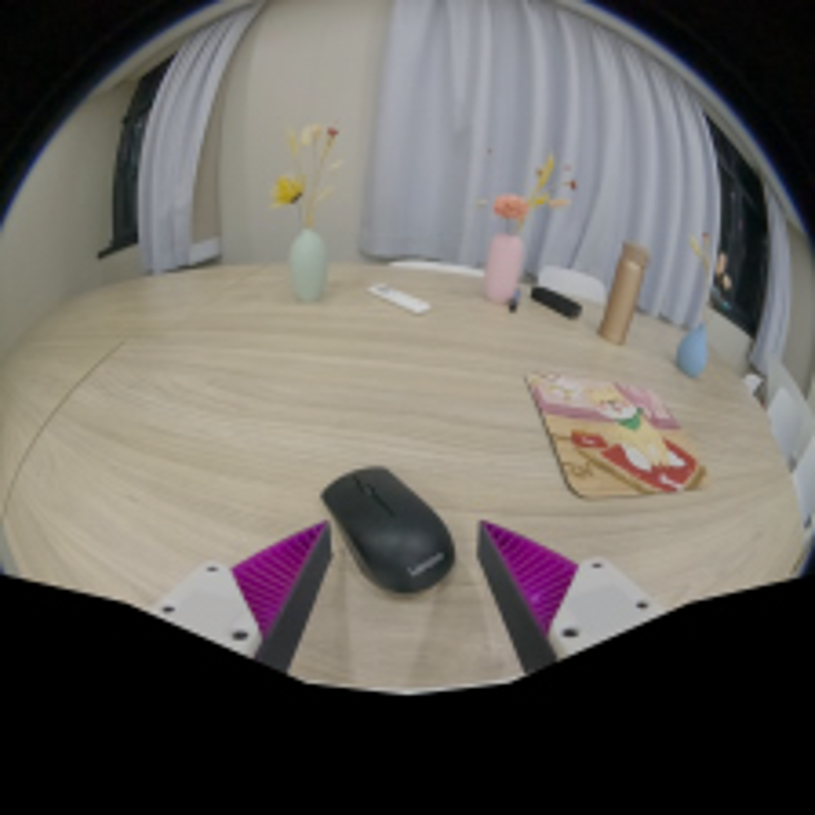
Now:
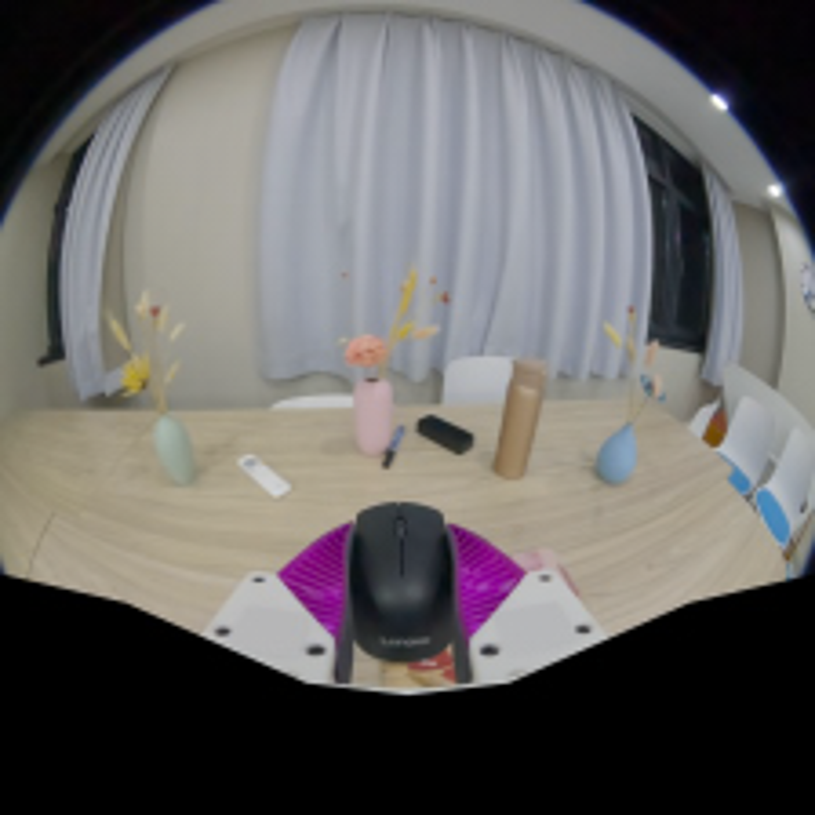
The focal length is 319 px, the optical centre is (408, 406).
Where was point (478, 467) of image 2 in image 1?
[586, 329]
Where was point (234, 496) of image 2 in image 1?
[371, 310]
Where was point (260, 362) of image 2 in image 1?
[362, 240]
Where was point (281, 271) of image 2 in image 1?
[397, 160]
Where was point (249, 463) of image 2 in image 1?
[382, 290]
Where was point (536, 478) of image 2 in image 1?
[632, 350]
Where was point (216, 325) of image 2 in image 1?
[321, 204]
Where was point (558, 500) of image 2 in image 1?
[651, 368]
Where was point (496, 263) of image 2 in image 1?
[590, 192]
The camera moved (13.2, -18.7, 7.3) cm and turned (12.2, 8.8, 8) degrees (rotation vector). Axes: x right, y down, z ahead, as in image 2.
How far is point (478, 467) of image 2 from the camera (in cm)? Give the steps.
Match in image 1: (586, 329)
Lens distortion: too large to triangulate
Depth ~ 58.4 cm
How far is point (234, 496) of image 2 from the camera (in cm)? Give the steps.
Match in image 1: (371, 310)
Lens distortion: too large to triangulate
Depth ~ 46.3 cm
